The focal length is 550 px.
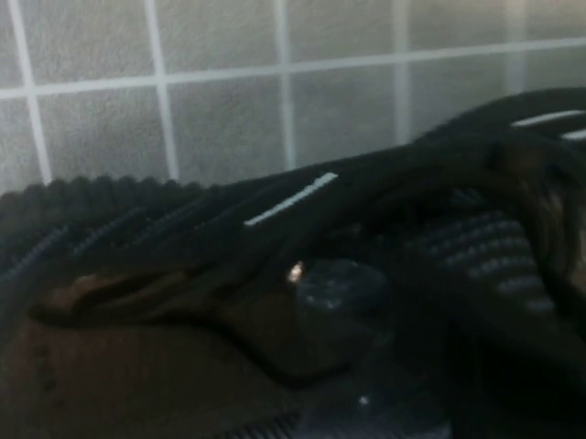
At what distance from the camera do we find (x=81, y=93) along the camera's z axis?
177mm

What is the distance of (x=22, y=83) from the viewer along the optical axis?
173mm

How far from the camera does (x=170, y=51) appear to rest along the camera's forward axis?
177 mm

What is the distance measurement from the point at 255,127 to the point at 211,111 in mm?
15

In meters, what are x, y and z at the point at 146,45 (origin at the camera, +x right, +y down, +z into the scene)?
(-0.044, -0.058, 0.176)

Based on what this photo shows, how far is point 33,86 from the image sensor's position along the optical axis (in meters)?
0.174

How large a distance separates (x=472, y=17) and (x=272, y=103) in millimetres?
74

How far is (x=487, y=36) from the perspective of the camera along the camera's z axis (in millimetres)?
191

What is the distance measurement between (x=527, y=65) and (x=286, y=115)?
8.7 centimetres

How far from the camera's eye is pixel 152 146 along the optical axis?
0.183 m

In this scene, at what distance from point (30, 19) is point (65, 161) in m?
0.044

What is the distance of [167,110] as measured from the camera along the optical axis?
181 millimetres

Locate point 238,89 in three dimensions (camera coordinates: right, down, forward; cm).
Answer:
(-1.6, -4.6, 18.3)

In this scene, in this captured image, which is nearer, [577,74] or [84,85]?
[84,85]

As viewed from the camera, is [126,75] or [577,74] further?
[577,74]

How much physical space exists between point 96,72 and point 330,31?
77 millimetres

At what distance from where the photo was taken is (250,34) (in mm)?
180

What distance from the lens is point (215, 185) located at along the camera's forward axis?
0.620 feet

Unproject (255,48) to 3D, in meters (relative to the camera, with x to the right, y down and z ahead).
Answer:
(-0.010, -0.058, 0.181)
